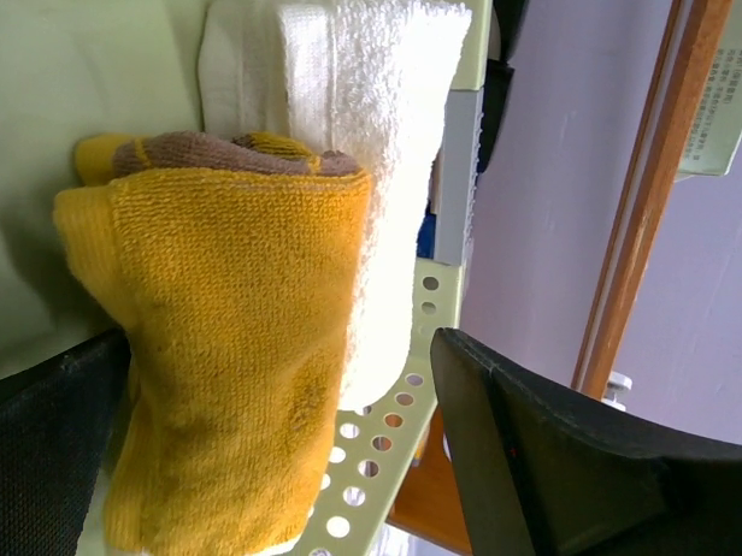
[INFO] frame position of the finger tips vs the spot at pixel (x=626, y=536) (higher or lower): higher
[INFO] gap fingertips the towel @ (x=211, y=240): 42 mm
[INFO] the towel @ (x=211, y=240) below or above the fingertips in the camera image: above
